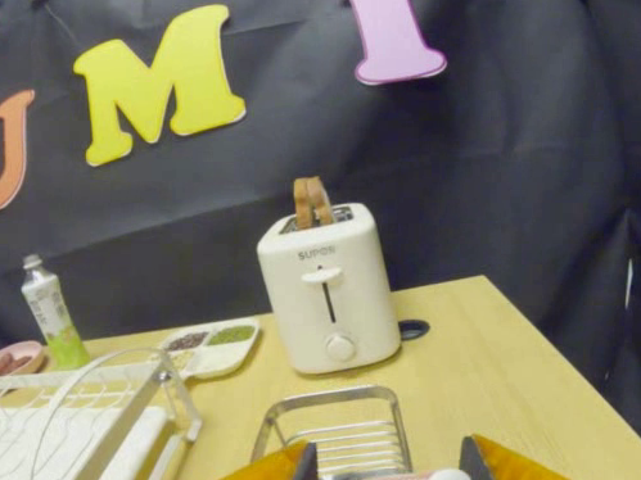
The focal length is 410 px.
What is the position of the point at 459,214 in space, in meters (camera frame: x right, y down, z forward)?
(0.244, -0.055, 0.708)

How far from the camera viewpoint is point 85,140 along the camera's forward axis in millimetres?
732

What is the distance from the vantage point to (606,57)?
589mm

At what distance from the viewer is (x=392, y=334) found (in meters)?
0.401

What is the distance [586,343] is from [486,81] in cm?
63.8

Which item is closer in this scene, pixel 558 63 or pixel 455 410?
pixel 455 410

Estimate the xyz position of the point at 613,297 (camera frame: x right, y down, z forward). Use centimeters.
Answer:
(58.9, 11.9, 68.0)

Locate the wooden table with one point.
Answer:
(506, 377)

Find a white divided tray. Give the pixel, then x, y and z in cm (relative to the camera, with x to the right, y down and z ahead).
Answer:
(213, 345), at (-14.9, 15.9, 53.3)

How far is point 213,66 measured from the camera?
707 mm

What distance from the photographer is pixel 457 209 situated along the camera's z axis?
27.86 inches

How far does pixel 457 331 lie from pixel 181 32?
0.794 m

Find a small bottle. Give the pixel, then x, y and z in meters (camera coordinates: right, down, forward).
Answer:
(50, 316), at (-0.406, 0.110, 0.505)

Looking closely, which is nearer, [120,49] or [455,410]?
[455,410]

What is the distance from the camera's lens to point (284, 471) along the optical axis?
0.381 feet

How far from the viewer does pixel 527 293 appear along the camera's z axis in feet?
2.313

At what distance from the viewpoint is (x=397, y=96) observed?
0.690m

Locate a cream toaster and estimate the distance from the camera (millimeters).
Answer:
(328, 290), 382 millimeters

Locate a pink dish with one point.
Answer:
(5,361)

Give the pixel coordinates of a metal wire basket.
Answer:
(352,426)

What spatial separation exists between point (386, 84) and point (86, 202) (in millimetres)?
631

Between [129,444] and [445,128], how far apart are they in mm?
704

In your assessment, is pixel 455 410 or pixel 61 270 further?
pixel 61 270
